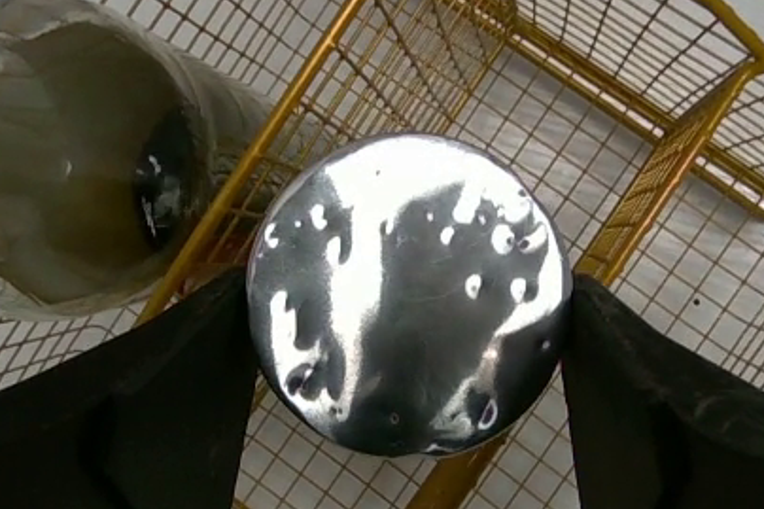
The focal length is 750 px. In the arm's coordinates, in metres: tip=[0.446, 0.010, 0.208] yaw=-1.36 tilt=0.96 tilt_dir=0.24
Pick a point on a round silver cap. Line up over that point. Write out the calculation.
Round silver cap: pixel (398, 311)
Spot straight below the gripper: (411, 285)
Error right in the picture ≈ -0.001 m
Error up in the picture ≈ -0.003 m
Picture right, in the arm's axes = (cos(yaw), sin(yaw)) = (cos(-1.36), sin(-1.36)) = (0.209, -0.978)
Picture up, in the arm's axes = (-sin(yaw), cos(yaw)) = (0.978, 0.209)
Move = error right * picture right + error up * picture up = -0.001 * (0.209, -0.978) + (-0.003) * (0.978, 0.209) = (-0.003, 0.000) m
New position = tip + move = (0.446, 0.010) + (-0.003, 0.000) = (0.443, 0.010) m
Length of the move = sqrt((-0.003)^2 + 0.000^2) = 0.003 m
Lined up already (within 0.02 m)? 0.003 < 0.02, so yes
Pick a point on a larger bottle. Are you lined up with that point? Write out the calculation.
Larger bottle: pixel (57, 176)
Spot straight below the gripper: (411, 285)
Error right in the picture ≈ -0.062 m
Error up in the picture ≈ 0.020 m
Picture right, in the arm's axes = (cos(yaw), sin(yaw)) = (cos(-1.36), sin(-1.36)) = (0.209, -0.978)
Picture up, in the arm's axes = (-sin(yaw), cos(yaw)) = (0.978, 0.209)
Move = error right * picture right + error up * picture up = -0.062 * (0.209, -0.978) + 0.020 * (0.978, 0.209) = (0.007, 0.065) m
New position = tip + move = (0.446, 0.010) + (0.007, 0.065) = (0.453, 0.075) m
Length of the move = sqrt(0.007^2 + 0.065^2) = 0.065 m
Lined up (within 0.02 m)? 0.065 >= 0.02, so no
